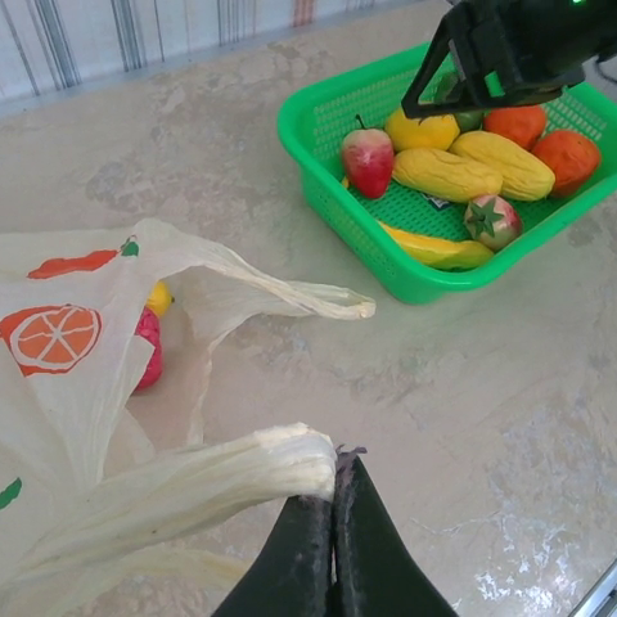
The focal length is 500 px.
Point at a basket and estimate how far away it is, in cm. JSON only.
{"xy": [316, 118], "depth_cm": 51.5}
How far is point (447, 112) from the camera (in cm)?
35.8
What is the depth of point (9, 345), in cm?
24.6
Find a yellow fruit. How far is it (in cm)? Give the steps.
Location: (527, 176)
Edges: (468, 133), (544, 197)
Size in pixels = √((544 - 468)² + (197 - 133)²) = 99 px
Physical size ≈ 11.3 cm
Distance from the camera = focal length × physical size / size in pixels = 500 × 11.3 / 99 = 57.1 cm
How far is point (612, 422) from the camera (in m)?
0.474
